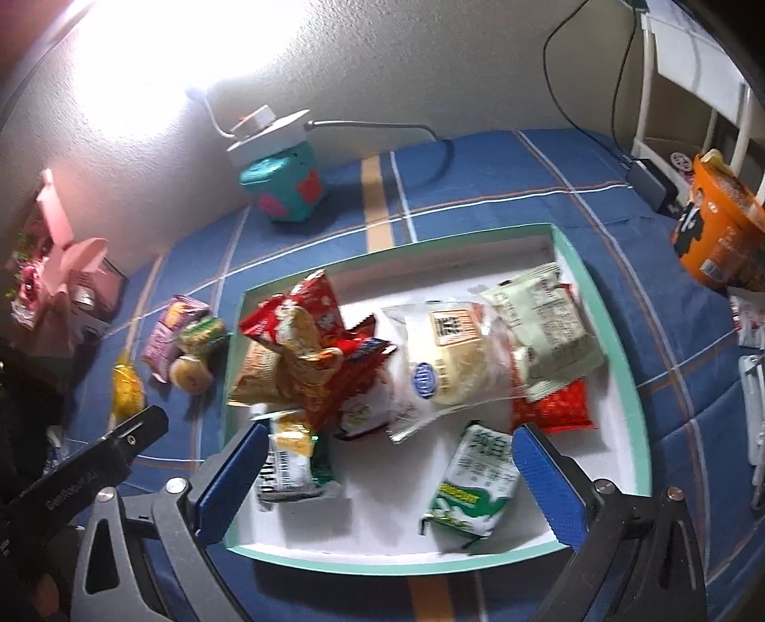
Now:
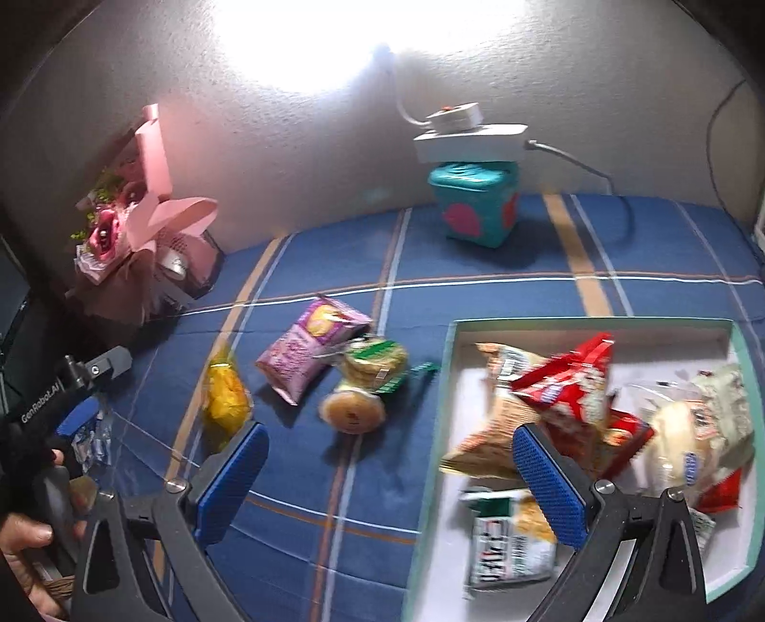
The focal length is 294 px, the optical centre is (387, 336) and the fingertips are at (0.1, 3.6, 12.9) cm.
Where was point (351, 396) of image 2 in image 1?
[183, 363]
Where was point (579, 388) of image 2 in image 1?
[277, 318]
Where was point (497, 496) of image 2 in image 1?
[262, 418]
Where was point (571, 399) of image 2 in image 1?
[270, 328]
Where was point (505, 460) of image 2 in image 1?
[263, 388]
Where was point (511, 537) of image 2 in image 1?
[276, 452]
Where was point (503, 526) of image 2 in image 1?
[270, 443]
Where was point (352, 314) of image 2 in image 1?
[195, 304]
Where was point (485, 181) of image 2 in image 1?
[272, 171]
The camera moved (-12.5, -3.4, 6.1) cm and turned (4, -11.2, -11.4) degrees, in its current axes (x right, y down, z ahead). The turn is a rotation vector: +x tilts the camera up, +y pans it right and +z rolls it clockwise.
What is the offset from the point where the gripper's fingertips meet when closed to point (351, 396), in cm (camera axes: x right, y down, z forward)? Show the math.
In image 1: (183, 363)
Lens distortion: too large to triangulate
Depth ≈ 20.5 cm
Right of the camera = (x - centre x) * depth / focal length = (351 - 387) * 20.5 / 294 = -2.5 cm
Down from the camera = (y - centre y) * depth / focal length = (396 - 336) * 20.5 / 294 = 4.2 cm
From the fingertips = (right, down, depth) - fingertips = (-2.5, 4.2, 20.5) - (0.1, 3.6, 12.9) = (-2.6, 0.6, 7.6) cm
If I closed now, would that point be between the fingertips? no
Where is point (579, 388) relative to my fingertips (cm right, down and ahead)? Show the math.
In image 1: (277, 318)
Lens distortion: too large to triangulate
Depth ≈ 12.1 cm
Right of the camera ≈ 9.5 cm
Down from the camera ≈ 2.6 cm
From the fingertips = (right, down, depth) - fingertips = (9.5, 2.6, 12.1) - (0.1, 3.6, 12.9) = (9.4, -1.0, -0.8) cm
If I closed now, would that point be between the fingertips? no
